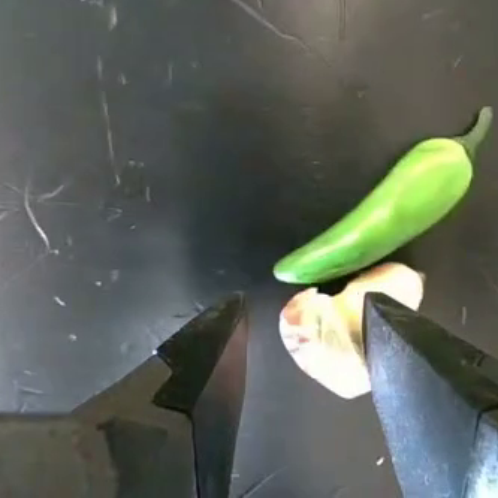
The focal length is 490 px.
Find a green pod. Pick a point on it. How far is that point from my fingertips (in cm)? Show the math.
Where the fingertips would meet: at (311, 317), depth ≈ 11.0 cm
Green pod: at (420, 190), depth ≈ 10.5 cm
Forward = object depth − fingertip depth = 10.5 − 11.0 = -0.5 cm
Right of the fingertips ≈ 2.3 cm
Down from the fingertips ≈ -2.8 cm
Distance = √(forward² + right² + down²) = √((-0.5)² + 2.3² + (-2.8)²) = 3.7 cm
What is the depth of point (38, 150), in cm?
11.8
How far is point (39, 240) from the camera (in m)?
0.12
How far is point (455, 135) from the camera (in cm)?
11.3
